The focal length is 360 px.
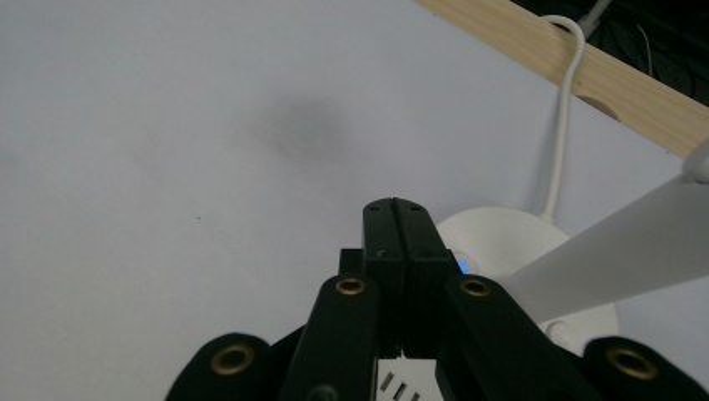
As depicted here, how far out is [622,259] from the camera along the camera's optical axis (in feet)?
0.322

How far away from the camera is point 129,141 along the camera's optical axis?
0.754ft

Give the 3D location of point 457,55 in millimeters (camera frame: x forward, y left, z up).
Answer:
(276, -79, 110)

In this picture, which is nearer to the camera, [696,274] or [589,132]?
[696,274]

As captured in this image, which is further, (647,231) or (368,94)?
(368,94)

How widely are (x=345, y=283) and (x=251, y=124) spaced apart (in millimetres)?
191

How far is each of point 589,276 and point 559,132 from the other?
165 millimetres

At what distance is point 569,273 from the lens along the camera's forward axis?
118mm

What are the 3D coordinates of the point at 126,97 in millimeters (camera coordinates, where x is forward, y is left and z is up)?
(245, 155, 70)

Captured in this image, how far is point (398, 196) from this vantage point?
221mm

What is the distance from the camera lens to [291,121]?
0.243 meters

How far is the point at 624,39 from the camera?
42.32 inches

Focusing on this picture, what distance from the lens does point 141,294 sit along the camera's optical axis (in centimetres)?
18.8

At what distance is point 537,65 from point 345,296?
0.937 feet

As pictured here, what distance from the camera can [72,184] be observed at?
21.5 cm

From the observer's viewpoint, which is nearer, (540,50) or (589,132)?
(589,132)

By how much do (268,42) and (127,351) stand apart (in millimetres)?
222

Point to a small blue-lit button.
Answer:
(464, 266)
